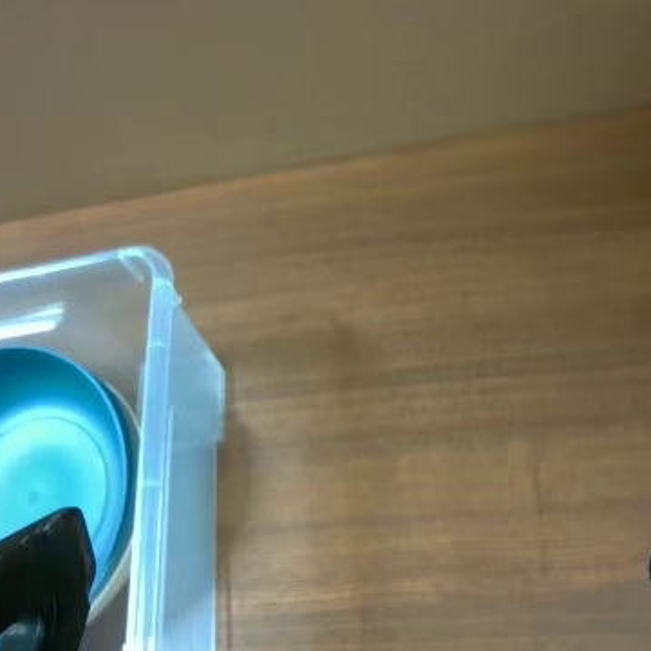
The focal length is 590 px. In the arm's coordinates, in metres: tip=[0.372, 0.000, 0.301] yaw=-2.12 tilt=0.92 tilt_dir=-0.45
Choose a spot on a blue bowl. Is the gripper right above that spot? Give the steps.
Blue bowl: at (4, 445)
Going straight down, the gripper lands at: (451, 609)
Error right in the picture ~ -0.322 m
Error up in the picture ~ 0.104 m
Picture right, in the arm's axes = (cos(yaw), sin(yaw)) = (cos(-2.12), sin(-2.12)) = (-0.522, -0.853)
Picture up, in the arm's axes = (-sin(yaw), cos(yaw)) = (0.853, -0.522)
Move = error right * picture right + error up * picture up = -0.322 * (-0.522, -0.853) + 0.104 * (0.853, -0.522) = (0.257, 0.220) m
Target = tip + move = (0.372, 0.000) + (0.257, 0.220) = (0.629, 0.220) m
Distance to move = sqrt(0.257**2 + 0.220**2) = 0.338 m
Lined up (within 0.02 m)? 0.338 >= 0.02, so no
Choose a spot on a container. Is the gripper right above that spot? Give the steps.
Container: at (89, 306)
Going straight down, the gripper lands at: (451, 609)
Error right in the picture ~ -0.226 m
Error up in the picture ~ 0.174 m
Picture right, in the arm's axes = (cos(yaw), sin(yaw)) = (cos(-2.12), sin(-2.12)) = (-0.522, -0.853)
Picture up, in the arm's axes = (-sin(yaw), cos(yaw)) = (0.853, -0.522)
Move = error right * picture right + error up * picture up = -0.226 * (-0.522, -0.853) + 0.174 * (0.853, -0.522) = (0.266, 0.102) m
Target = tip + move = (0.372, 0.000) + (0.266, 0.102) = (0.638, 0.102) m
Distance to move = sqrt(0.266**2 + 0.102**2) = 0.285 m
Lined up (within 0.02 m)? 0.285 >= 0.02, so no
